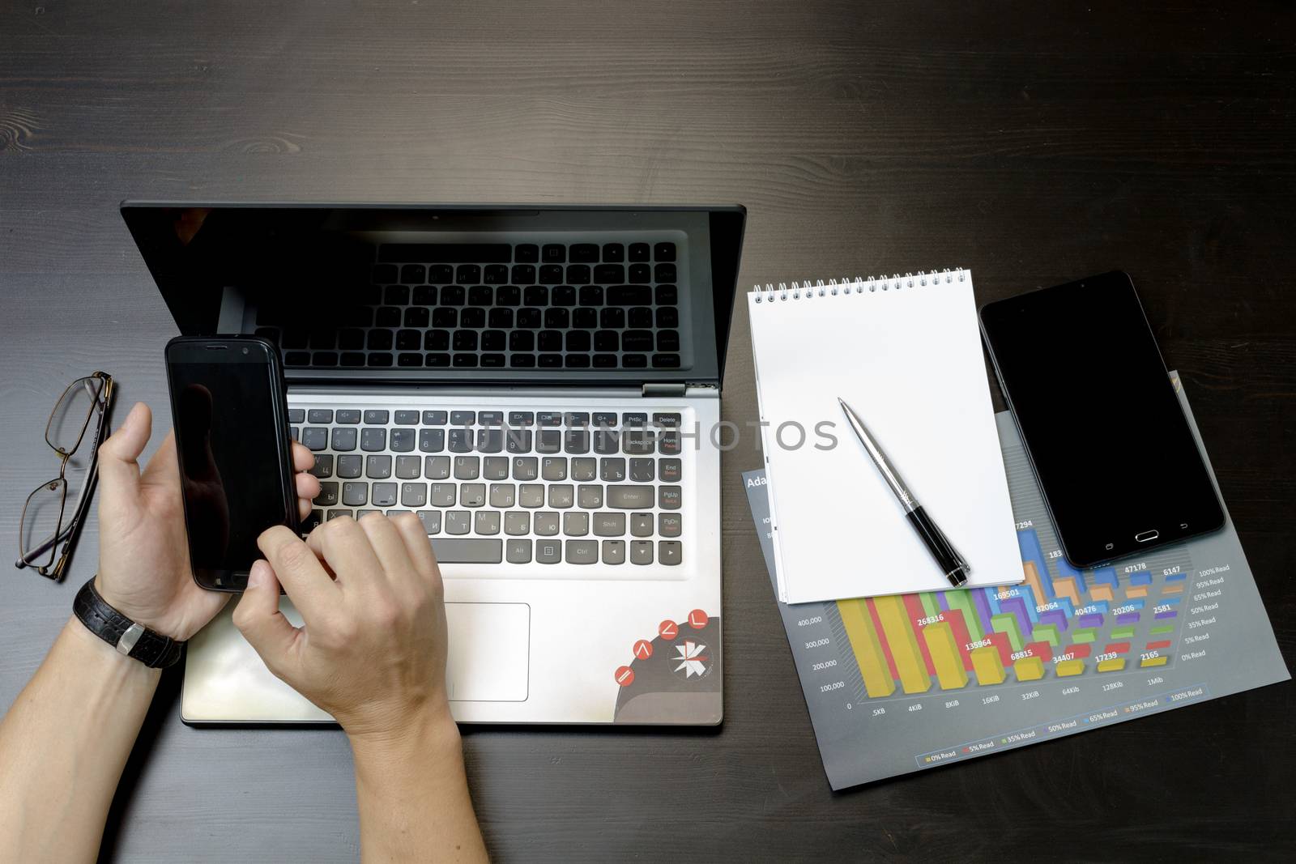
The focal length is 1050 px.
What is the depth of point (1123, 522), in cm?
65.2
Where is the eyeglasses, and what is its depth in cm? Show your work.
Location: (74, 475)
Opposite edges: (38, 572), (97, 372)
Size in pixels = sqrt((97 - 38)**2 + (572 - 372)**2) = 209 px
True size ~ 13.1 cm
Depth = focal length * true size / size in pixels = 1050 * 13.1 / 209 = 65.8 cm
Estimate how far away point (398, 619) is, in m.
0.562
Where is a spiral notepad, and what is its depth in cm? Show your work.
Location: (906, 417)
Opposite edges: (854, 280), (904, 591)
Size in pixels = sqrt((904 - 854)**2 + (591 - 280)**2) = 315 px
True size ~ 20.0 cm
Depth = focal length * true size / size in pixels = 1050 * 20.0 / 315 = 66.7 cm
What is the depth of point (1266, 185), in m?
0.720
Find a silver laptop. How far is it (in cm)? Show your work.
Location: (496, 430)
Opposite edges: (133, 202), (718, 721)
Size in pixels = sqrt((718 - 133)**2 + (721 - 202)**2) = 782 px
True size ~ 47.5 cm
Depth = focal length * true size / size in pixels = 1050 * 47.5 / 782 = 63.8 cm
